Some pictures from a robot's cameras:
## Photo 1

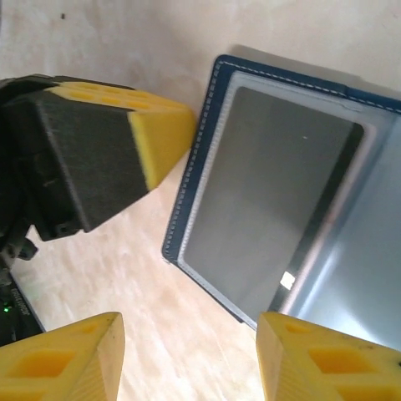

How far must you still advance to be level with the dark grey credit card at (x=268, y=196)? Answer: 0.050 meters
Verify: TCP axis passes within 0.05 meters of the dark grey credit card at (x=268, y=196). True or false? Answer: true
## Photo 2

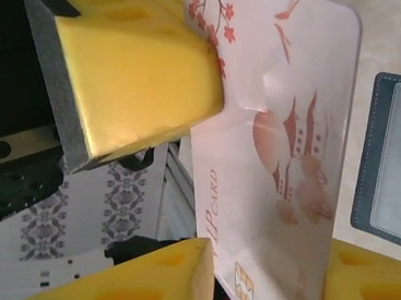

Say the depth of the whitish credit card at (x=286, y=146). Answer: 0.078 meters
